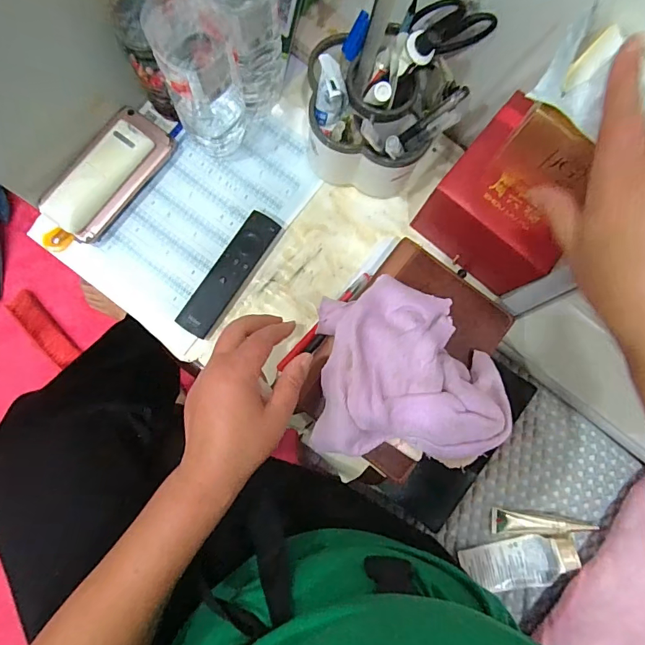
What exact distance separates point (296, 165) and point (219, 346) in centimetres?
26.6

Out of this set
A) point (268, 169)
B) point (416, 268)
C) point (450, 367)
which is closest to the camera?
point (450, 367)

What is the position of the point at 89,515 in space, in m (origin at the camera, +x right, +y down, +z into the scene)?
(-0.240, 0.200, 0.438)

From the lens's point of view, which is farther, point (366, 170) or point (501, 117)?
point (366, 170)

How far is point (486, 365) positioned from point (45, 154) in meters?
0.51

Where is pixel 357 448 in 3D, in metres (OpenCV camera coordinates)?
(0.032, 0.116, 0.393)

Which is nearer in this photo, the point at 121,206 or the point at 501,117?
the point at 501,117

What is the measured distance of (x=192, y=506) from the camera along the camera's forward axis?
29.8cm

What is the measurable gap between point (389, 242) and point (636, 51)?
28.0 centimetres

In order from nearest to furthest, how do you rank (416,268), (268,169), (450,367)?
1. (450,367)
2. (416,268)
3. (268,169)

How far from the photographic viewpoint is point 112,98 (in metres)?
0.49

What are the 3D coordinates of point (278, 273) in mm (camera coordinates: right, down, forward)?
(-49, -55, 484)

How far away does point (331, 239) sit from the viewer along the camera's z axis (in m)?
0.49

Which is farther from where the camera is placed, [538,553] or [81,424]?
[538,553]

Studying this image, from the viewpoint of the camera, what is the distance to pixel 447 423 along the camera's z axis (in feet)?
1.23

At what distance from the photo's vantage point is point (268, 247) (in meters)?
0.48

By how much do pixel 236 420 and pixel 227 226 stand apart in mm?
257

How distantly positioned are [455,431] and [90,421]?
380mm

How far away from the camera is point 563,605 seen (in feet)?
1.70

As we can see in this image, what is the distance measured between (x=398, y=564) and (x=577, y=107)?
37.3 cm

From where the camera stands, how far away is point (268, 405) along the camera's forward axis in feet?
1.09

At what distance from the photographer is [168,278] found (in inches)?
18.74

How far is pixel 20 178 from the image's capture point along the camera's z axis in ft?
1.43
